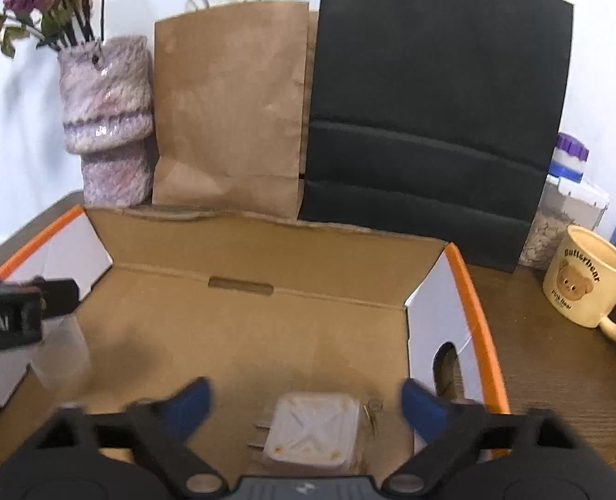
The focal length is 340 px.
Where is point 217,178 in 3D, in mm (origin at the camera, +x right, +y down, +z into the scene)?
(-109, -89, 404)

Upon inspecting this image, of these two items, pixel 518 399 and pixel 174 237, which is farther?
pixel 174 237

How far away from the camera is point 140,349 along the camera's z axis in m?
0.223

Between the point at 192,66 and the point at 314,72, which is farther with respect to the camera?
the point at 192,66

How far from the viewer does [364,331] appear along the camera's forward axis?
0.254 m

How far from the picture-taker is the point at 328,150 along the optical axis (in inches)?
13.03

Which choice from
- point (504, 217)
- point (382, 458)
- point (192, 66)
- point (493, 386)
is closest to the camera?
point (493, 386)

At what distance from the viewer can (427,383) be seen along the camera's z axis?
19.1 centimetres

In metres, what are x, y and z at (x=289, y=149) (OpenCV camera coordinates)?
(-0.020, -0.114, 0.379)

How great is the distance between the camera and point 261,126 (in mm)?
369

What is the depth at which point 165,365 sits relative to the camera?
8.38 inches

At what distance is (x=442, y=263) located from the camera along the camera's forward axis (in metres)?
0.238

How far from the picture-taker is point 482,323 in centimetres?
16.5

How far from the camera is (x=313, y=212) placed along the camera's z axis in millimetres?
366

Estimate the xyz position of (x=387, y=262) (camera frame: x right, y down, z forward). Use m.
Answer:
(0.060, 0.008, 0.258)

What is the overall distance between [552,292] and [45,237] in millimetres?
492

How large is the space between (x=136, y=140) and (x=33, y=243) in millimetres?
222

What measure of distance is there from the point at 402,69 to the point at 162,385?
12.88 inches

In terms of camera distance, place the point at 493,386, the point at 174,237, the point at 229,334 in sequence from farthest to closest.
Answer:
the point at 174,237 → the point at 229,334 → the point at 493,386

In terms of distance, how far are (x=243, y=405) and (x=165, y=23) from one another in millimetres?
446

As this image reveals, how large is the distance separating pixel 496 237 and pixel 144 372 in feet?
1.172

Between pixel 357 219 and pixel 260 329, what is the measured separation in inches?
6.61

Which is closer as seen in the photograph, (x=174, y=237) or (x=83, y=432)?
(x=83, y=432)
